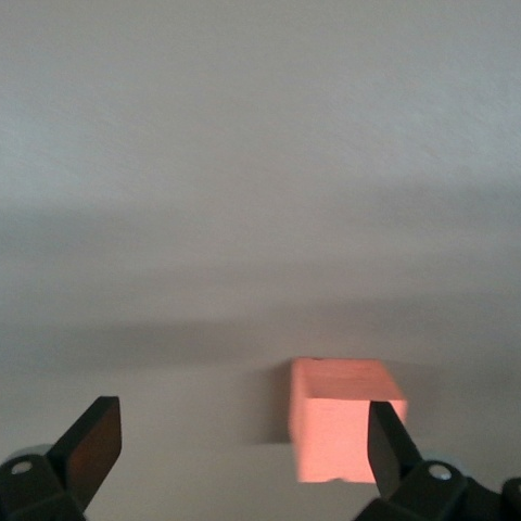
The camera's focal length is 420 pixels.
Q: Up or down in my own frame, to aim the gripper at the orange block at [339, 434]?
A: down
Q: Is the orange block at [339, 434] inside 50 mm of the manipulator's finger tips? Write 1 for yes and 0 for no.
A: 0
